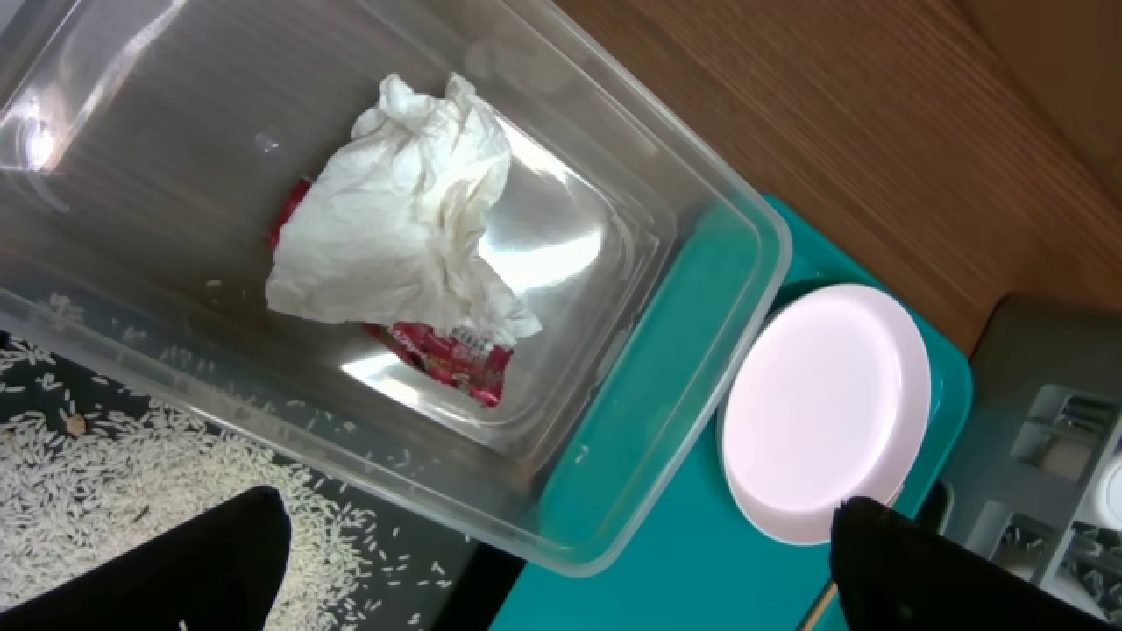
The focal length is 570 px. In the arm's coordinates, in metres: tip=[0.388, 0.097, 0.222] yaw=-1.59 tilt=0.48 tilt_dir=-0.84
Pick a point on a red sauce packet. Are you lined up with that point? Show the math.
Red sauce packet: at (458, 358)
Going straight down, the gripper lands at: (422, 337)
Offset right in the picture: about 0.017 m
Offset up in the picture: about -0.012 m
Picture right, in the arm's axes = (cos(yaw), sin(yaw)) = (cos(-1.59), sin(-1.59)) = (-0.019, -1.000)
Picture up, in the arm's axes = (-sin(yaw), cos(yaw)) = (1.000, -0.019)
Move = offset right * picture right + offset up * picture up = 0.017 * (-0.019, -1.000) + (-0.012) * (1.000, -0.019) = (-0.012, -0.017) m
Goal = tip + move = (0.388, 0.097) + (-0.012, -0.017) = (0.376, 0.080) m
Distance to move = sqrt((-0.012)^2 + (-0.017)^2) = 0.021 m
Lined up (within 0.02 m)? 0.021 >= 0.02, so no
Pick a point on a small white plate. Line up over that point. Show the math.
Small white plate: at (828, 404)
Going straight down, the gripper lands at: (422, 337)
Offset right in the picture: about 0.293 m
Offset up in the picture: about -0.071 m
Picture right, in the arm's axes = (cos(yaw), sin(yaw)) = (cos(-1.59), sin(-1.59)) = (-0.019, -1.000)
Picture up, in the arm's axes = (-sin(yaw), cos(yaw)) = (1.000, -0.019)
Move = offset right * picture right + offset up * picture up = 0.293 * (-0.019, -1.000) + (-0.071) * (1.000, -0.019) = (-0.077, -0.292) m
Goal = tip + move = (0.388, 0.097) + (-0.077, -0.292) = (0.311, -0.195) m
Distance to move = sqrt((-0.077)^2 + (-0.292)^2) = 0.302 m
Lined up before the move (within 0.02 m)? 0.302 >= 0.02, so no
